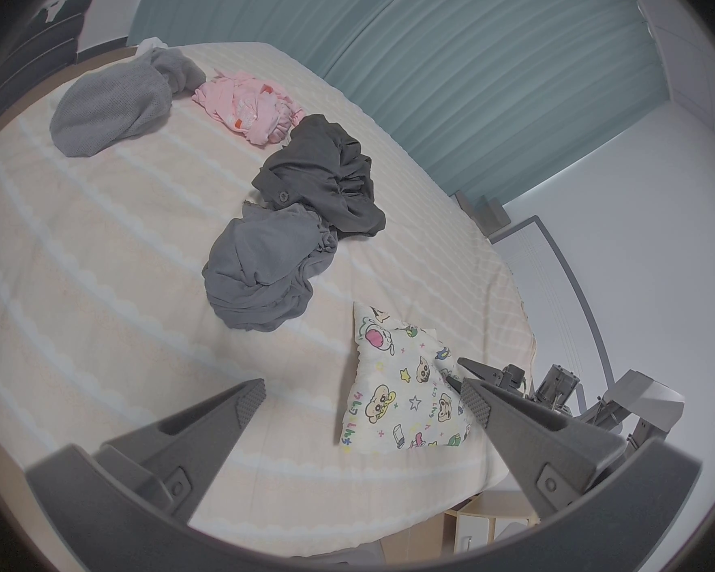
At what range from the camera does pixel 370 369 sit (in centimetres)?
23.4

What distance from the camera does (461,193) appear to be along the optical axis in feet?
5.125

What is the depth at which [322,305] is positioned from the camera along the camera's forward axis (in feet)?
0.953

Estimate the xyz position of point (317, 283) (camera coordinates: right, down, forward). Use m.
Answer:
(-0.058, -0.004, 0.300)

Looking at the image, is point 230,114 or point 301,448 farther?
point 230,114

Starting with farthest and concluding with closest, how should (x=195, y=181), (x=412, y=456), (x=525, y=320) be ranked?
1. (x=525, y=320)
2. (x=412, y=456)
3. (x=195, y=181)

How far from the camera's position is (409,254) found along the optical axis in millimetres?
517

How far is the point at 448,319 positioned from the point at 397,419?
1.123 ft

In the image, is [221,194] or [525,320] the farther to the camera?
[525,320]

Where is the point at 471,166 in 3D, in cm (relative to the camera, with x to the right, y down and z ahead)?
(86.6, -90.9, 133.7)

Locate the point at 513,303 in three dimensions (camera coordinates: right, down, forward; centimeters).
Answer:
(73.4, 8.7, 84.5)

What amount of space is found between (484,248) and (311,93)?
1103mm

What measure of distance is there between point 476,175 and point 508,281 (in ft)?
3.287

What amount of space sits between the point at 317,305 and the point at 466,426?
0.364 meters

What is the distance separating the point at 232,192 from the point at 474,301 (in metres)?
0.786

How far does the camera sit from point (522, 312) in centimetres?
88.1

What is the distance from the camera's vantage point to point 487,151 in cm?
120.6

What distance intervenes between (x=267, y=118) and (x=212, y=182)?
0.170 metres

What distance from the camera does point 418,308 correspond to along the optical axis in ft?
1.443

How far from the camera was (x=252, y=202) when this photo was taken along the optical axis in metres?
0.273

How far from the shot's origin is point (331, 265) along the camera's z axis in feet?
1.085

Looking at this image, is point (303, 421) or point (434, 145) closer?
point (303, 421)

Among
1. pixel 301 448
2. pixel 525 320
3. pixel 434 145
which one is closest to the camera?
pixel 301 448
